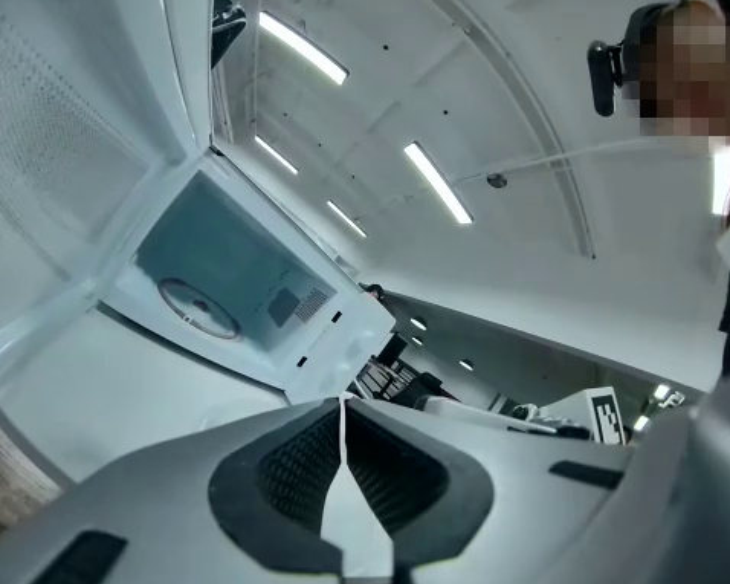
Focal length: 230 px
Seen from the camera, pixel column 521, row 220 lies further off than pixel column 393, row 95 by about 0.39 metres.
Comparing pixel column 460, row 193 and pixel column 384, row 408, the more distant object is pixel column 460, row 193.
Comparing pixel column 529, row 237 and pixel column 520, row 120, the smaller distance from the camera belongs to pixel column 520, row 120.
